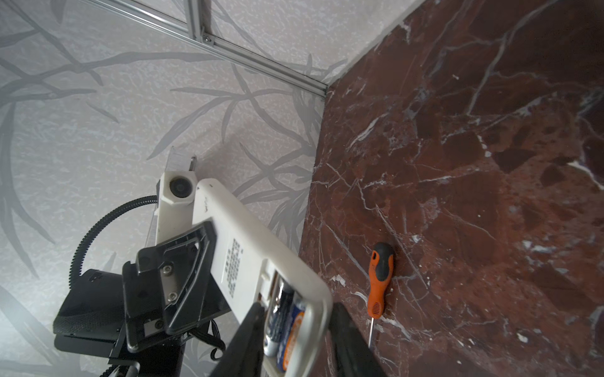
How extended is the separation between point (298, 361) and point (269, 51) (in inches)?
26.94

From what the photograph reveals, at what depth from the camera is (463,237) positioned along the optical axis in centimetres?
23.9

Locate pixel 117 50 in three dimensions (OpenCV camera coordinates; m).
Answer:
(-0.474, -0.332, 0.528)

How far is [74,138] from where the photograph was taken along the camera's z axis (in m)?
0.50

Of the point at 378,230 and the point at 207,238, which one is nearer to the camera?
the point at 207,238

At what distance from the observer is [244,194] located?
65.2 centimetres

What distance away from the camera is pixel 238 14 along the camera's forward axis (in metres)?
0.51

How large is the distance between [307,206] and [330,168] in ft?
0.45

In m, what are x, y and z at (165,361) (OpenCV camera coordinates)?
(-0.151, 0.178, 0.226)

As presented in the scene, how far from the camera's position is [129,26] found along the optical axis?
53.8 cm

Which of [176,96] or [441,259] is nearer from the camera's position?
[441,259]

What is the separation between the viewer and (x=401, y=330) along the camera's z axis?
283 mm

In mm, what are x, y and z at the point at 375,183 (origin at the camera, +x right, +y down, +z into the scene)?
(130, -8, 385)

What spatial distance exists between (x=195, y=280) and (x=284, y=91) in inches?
25.89

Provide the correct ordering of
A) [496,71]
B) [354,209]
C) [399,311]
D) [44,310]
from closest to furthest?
[496,71]
[399,311]
[354,209]
[44,310]

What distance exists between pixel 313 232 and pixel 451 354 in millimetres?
369

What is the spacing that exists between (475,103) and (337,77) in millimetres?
431

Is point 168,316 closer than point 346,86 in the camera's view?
Yes

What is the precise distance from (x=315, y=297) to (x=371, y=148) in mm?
368

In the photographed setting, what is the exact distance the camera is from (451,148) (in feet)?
0.89

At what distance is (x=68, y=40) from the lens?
493 mm

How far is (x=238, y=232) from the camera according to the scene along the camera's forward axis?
0.12 m

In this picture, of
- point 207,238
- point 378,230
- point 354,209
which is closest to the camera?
point 207,238
